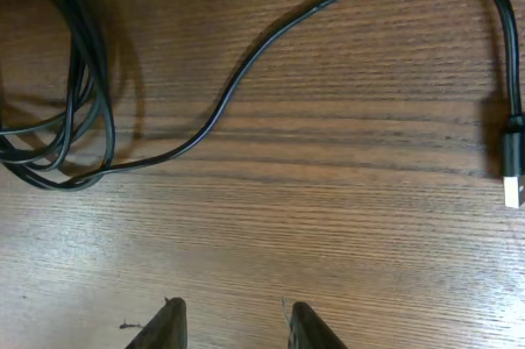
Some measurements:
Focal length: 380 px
Turning the image 90 degrees counterclockwise, in which half would the plug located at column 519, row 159 land, top or bottom?
top
Is the horizontal gap from the silver connector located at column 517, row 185 to the right edge bigger than half the image width?
no
After a vertical cut through the gripper's center, which piece, right or left, should I keep to hold on to the plug?
right
